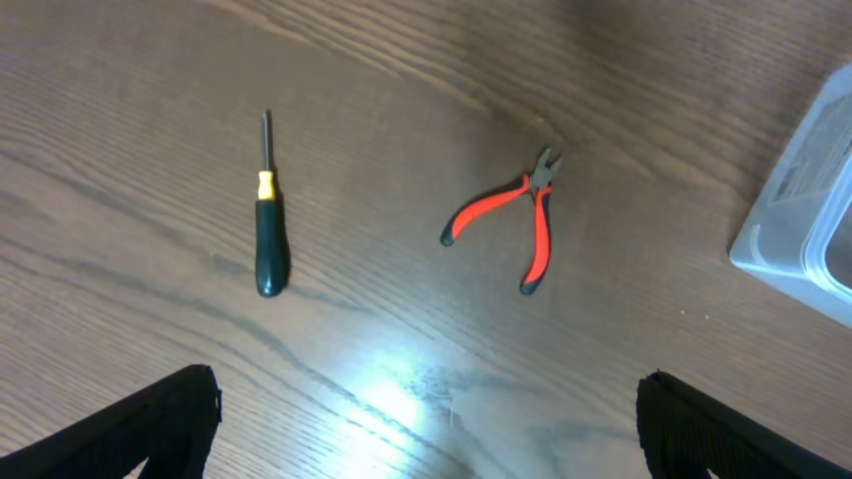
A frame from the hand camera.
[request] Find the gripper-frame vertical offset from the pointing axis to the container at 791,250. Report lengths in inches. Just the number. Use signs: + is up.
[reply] -1.6
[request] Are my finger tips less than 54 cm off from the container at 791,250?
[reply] yes
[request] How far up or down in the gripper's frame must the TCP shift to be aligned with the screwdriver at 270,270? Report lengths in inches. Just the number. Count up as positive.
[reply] -3.8
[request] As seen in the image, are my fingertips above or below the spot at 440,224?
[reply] below
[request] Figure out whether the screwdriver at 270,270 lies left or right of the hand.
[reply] left
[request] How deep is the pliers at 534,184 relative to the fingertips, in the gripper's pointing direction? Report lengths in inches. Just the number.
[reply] 9.6
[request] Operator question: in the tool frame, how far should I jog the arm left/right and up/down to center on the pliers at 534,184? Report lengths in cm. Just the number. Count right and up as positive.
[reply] 8.0, -3.4
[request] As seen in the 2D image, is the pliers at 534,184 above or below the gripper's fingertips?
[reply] above
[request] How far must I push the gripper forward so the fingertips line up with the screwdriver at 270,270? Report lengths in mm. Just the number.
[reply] 218
